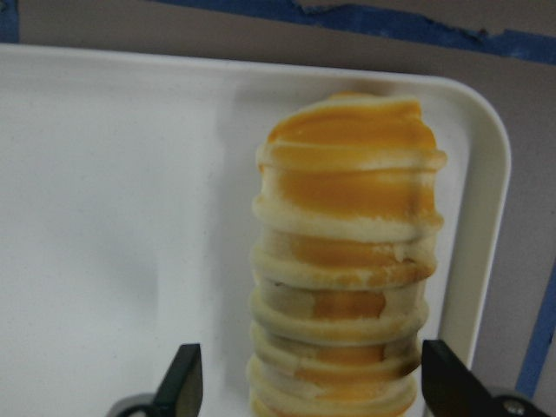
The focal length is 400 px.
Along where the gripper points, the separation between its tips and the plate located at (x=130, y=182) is 1.0 centimeters.
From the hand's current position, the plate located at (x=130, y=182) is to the left.
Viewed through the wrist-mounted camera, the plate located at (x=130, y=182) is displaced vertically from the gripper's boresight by 6.8 centimeters up.
